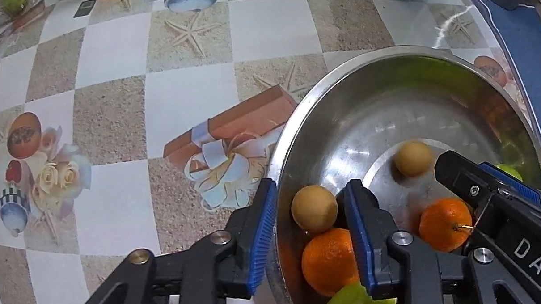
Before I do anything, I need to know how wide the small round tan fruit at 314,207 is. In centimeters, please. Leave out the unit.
2.4
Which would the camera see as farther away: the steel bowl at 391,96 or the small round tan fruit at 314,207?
steel bowl
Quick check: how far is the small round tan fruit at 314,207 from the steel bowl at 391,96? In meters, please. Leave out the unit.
0.103
